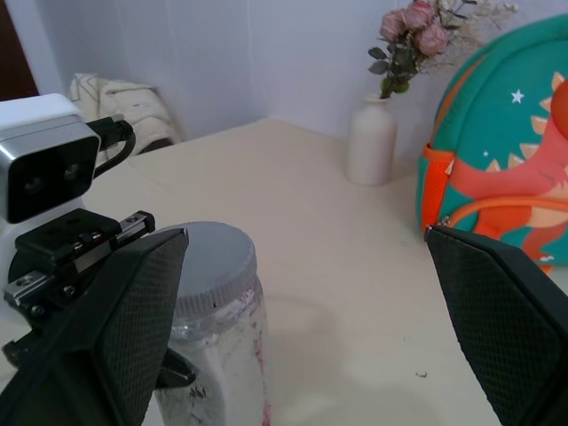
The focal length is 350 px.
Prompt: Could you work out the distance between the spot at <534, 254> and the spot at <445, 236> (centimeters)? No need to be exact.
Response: 38 cm

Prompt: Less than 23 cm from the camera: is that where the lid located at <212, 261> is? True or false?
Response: true

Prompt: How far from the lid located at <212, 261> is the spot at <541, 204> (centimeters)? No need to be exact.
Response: 38 cm

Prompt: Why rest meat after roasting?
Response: Resting lets the juices settle so the meat stays moist when cut.

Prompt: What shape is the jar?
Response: It is a cylinder.

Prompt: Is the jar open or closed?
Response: Closed

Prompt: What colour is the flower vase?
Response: White

